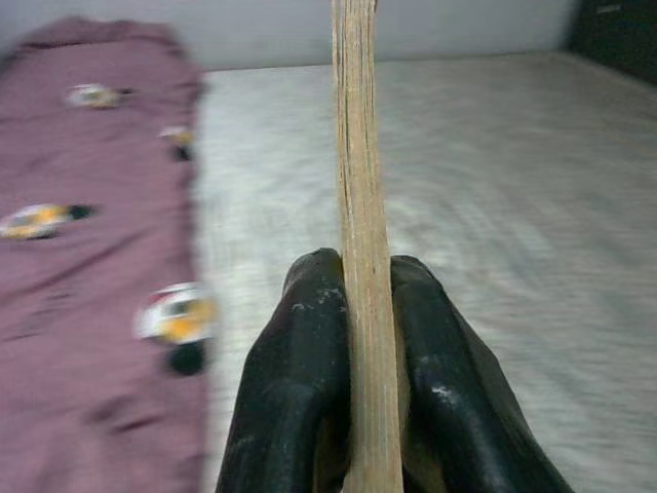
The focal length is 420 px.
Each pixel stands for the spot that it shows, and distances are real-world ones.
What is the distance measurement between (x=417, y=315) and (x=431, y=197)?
68.9 cm

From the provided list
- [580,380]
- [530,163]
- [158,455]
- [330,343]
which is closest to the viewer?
[330,343]

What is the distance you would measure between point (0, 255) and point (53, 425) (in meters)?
0.35

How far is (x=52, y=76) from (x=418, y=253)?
96.1cm

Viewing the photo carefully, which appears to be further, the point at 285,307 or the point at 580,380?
the point at 580,380

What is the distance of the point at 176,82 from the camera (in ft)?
3.38

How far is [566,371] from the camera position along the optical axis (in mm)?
463

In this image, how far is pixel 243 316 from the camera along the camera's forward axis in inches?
20.65

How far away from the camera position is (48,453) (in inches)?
12.68

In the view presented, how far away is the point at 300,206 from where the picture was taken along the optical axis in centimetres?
70.9

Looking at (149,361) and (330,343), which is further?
(149,361)

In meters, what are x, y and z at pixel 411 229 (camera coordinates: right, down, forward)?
(0.124, -0.027, 0.661)

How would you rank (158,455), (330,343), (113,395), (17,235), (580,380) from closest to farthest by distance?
(330,343) < (158,455) < (113,395) < (580,380) < (17,235)

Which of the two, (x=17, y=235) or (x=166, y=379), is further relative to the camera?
(x=17, y=235)

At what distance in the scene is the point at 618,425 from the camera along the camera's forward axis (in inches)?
16.42

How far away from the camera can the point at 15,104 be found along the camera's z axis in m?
0.92

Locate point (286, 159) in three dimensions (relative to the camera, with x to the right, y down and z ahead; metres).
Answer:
(-0.091, -0.173, 0.832)

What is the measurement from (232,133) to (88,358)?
60.5cm

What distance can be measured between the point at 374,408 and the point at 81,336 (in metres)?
0.51

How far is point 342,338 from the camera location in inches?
2.51

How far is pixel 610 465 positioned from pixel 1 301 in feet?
2.25

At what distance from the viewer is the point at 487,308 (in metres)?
0.53

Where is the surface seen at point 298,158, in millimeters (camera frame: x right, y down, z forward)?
(-69, -175, 836)
